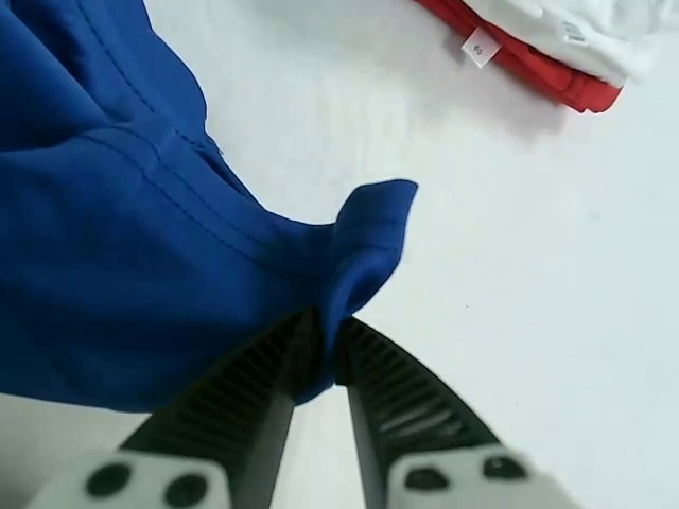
Q: Distance of pixel column 190, row 493 from the lens?
a) 0.038 metres
b) 0.020 metres
c) 0.134 metres
d) 0.071 metres
A: d) 0.071 metres
Q: Could you estimate how far pixel column 434, row 321 is from the camera?
a) 0.220 metres
b) 0.029 metres
c) 0.112 metres
d) 0.058 metres
A: a) 0.220 metres
Q: Please compare pixel column 402, row 138 and pixel column 607, row 390 and say which is nearer to the camera.
a) pixel column 402, row 138
b) pixel column 607, row 390
A: a) pixel column 402, row 138
Q: Pixel column 36, row 411: less than 0.066 metres from camera?
a) No
b) Yes
A: a) No
Q: For this image, determine the depth of pixel column 446, row 28.
a) 0.373 metres
b) 0.230 metres
A: b) 0.230 metres
Q: What's the range from the camera to pixel column 277, row 125?
a) 0.197 metres
b) 0.116 metres
c) 0.336 metres
d) 0.068 metres
A: a) 0.197 metres
